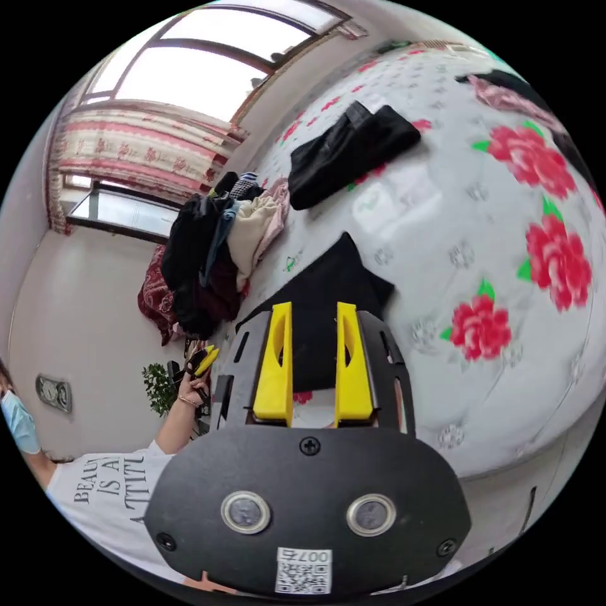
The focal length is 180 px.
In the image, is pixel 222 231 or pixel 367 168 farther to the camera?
pixel 222 231

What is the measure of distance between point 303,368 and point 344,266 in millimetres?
243

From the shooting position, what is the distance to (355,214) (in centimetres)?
38.4

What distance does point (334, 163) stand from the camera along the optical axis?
1.228 feet

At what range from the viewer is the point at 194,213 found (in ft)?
1.757

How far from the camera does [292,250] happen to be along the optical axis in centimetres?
55.6

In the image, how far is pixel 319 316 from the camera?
0.388m

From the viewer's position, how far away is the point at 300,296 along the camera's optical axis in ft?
1.478

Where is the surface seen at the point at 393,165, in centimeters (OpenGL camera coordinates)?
(21.6, 35.0, -31.2)

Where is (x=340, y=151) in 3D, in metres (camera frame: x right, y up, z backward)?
(0.094, 0.410, -0.348)

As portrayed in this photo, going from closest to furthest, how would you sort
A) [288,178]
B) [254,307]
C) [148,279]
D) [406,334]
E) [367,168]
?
[406,334] < [367,168] < [288,178] < [254,307] < [148,279]

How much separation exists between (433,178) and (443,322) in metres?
0.287

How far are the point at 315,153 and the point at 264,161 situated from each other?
1085 mm

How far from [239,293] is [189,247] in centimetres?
32.3

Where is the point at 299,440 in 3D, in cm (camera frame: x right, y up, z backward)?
(-0.2, -4.1, -4.6)

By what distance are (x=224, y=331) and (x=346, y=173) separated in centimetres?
94.8

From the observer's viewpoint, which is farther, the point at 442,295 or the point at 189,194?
the point at 189,194

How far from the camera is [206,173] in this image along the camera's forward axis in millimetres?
1395

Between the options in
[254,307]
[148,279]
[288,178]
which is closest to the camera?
[288,178]

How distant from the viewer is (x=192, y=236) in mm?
579

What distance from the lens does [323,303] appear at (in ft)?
1.264

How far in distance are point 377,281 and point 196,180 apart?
2195mm

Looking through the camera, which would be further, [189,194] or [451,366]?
[189,194]
